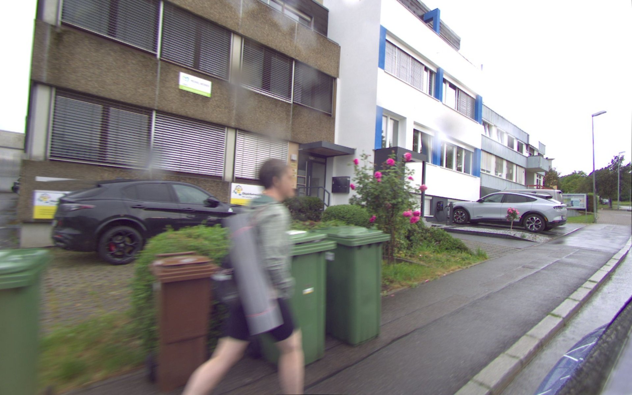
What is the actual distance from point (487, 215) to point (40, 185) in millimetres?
15767

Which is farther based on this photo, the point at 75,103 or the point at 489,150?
the point at 489,150

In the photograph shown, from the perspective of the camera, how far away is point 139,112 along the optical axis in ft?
30.8

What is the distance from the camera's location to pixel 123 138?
913 centimetres

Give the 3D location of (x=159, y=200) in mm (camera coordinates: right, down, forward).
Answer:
(-3180, 145, 6828)

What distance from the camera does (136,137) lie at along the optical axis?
9.30 metres

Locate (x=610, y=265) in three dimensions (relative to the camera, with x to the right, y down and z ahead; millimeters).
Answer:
(6217, 1440, 6792)

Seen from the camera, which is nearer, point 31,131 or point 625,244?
point 31,131

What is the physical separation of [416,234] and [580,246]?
548 cm

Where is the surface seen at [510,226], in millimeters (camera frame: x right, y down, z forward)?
(8671, 1390, 14290)

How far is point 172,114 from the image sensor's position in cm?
996

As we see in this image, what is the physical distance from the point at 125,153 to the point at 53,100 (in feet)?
6.46

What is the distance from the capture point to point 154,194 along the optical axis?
6849 millimetres

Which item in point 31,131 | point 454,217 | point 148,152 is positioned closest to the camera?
point 31,131

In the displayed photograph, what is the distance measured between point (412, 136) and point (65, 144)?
41.6 feet

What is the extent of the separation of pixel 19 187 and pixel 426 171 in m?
13.0

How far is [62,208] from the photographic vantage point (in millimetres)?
6040

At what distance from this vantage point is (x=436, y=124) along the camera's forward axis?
53.3 feet

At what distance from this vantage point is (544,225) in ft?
42.3

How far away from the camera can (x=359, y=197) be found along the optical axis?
5.86 meters

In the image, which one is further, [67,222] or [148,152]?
[148,152]

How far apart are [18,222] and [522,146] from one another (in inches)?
1677

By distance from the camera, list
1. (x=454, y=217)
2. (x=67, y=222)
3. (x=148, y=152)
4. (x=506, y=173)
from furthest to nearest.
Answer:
1. (x=506, y=173)
2. (x=454, y=217)
3. (x=148, y=152)
4. (x=67, y=222)
